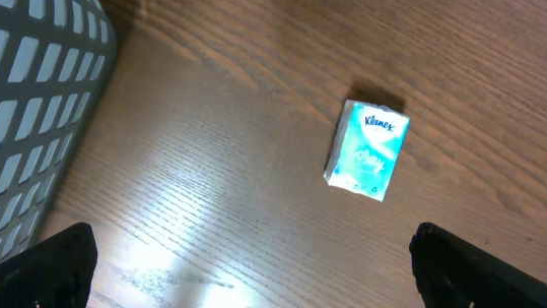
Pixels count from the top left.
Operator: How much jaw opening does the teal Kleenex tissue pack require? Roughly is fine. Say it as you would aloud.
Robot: Fifty-five millimetres
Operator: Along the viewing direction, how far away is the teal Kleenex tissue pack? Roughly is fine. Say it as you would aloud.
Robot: Two hundred seventy-three millimetres
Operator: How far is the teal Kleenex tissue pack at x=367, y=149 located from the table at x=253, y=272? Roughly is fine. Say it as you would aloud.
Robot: One hundred sixty-two millimetres
